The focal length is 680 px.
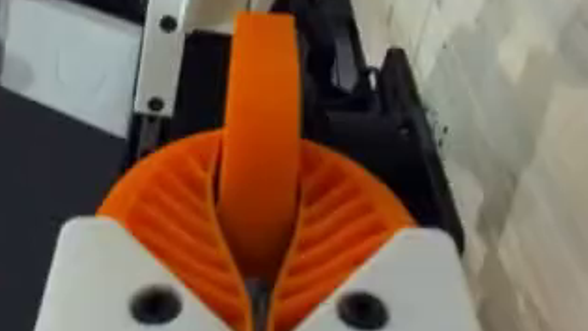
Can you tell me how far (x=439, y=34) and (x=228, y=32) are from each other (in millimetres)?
220

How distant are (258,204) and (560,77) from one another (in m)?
0.24

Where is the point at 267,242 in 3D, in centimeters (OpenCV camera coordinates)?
(-0.6, 1.6, 14.3)

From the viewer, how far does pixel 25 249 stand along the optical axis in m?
2.27

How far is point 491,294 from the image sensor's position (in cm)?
37.8

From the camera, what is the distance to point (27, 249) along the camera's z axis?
2.27 m

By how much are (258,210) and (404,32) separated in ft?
1.42

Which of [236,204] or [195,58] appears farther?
[195,58]

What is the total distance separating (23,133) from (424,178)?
2425 millimetres

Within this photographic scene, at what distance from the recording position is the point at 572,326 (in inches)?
12.10

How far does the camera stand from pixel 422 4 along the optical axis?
1.695 feet

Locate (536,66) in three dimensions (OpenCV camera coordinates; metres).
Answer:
(0.121, -0.050, 0.352)

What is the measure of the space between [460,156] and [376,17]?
0.24 m

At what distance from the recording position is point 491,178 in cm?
38.9

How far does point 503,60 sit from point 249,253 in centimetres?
28.6

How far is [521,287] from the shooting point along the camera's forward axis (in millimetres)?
350

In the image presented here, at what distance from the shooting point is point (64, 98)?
0.35m

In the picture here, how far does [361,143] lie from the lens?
471mm

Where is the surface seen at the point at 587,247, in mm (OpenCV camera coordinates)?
(123, 34, 303)
